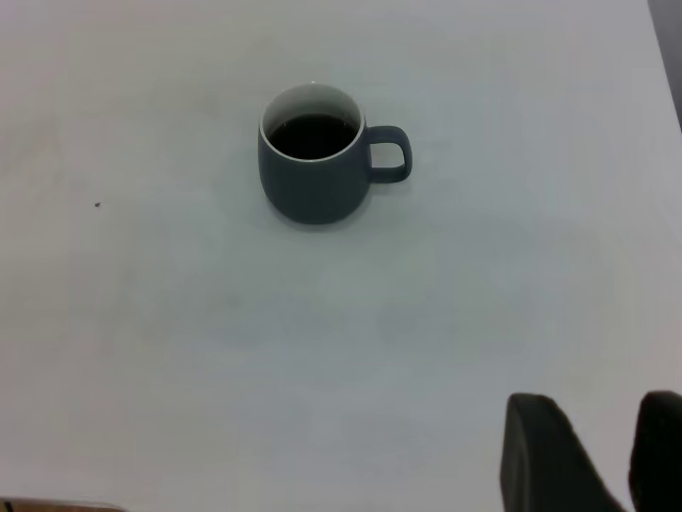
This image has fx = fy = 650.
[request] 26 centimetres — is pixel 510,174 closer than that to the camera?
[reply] No
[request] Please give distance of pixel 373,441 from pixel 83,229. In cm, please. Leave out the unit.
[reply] 30.4
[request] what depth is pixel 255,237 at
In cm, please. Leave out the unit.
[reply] 56.3
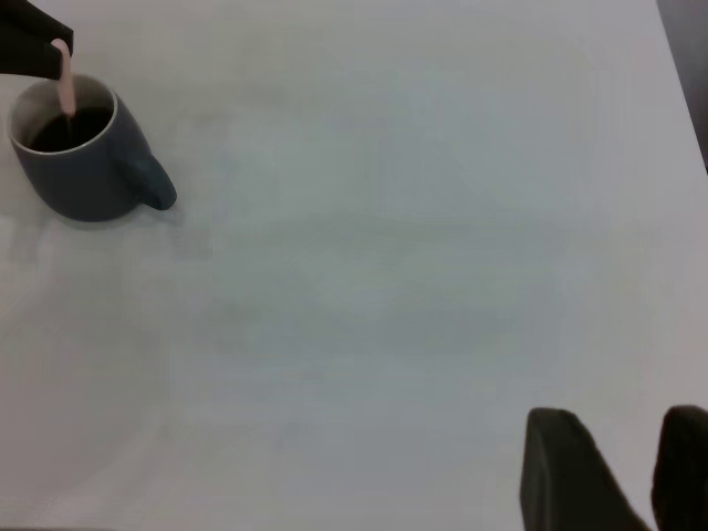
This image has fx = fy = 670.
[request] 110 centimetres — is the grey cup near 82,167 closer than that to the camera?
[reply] Yes
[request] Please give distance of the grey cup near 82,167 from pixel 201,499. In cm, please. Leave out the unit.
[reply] 25.6
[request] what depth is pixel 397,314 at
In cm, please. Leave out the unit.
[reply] 53.1
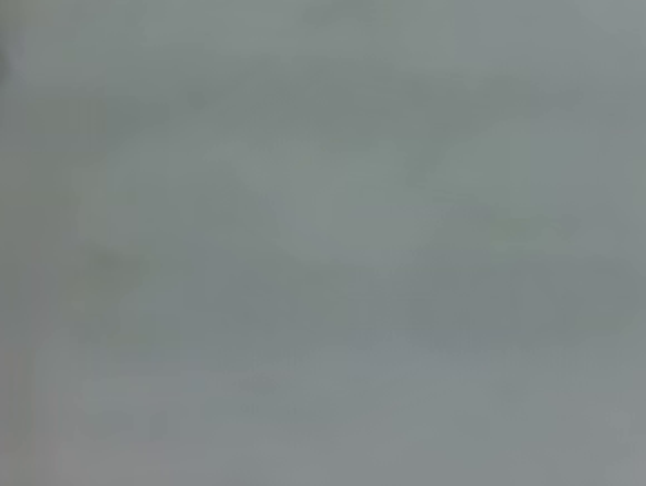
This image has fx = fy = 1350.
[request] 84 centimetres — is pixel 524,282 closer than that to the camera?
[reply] Yes
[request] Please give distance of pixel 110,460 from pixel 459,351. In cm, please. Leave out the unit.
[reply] 13.6
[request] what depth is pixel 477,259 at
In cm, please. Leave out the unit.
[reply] 53.4
